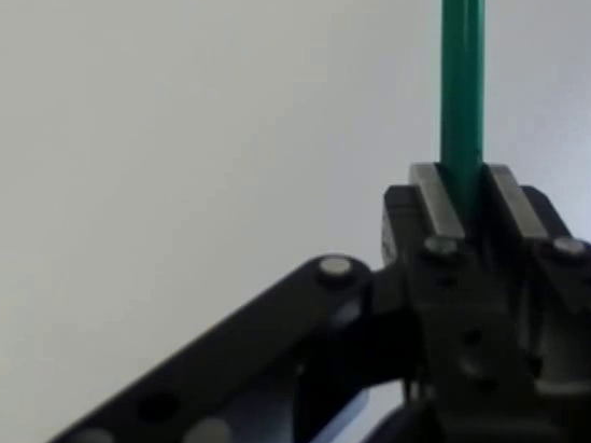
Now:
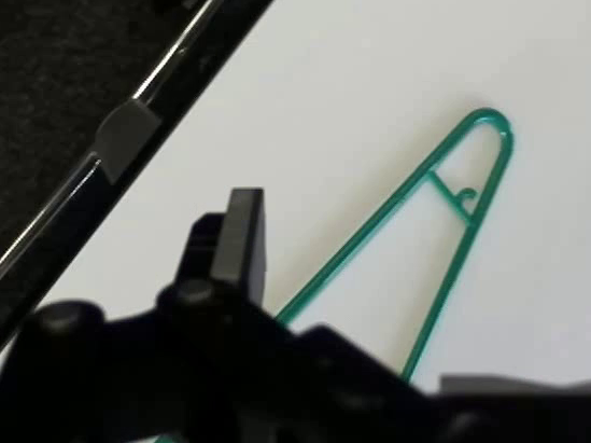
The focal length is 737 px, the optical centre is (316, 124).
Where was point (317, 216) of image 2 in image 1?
out of view
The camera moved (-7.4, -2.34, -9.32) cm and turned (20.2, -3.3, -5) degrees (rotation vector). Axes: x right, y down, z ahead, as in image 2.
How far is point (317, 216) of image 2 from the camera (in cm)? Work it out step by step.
Match in image 1: out of view, so can't triangulate
Estimated depth ≈ 43.8 cm
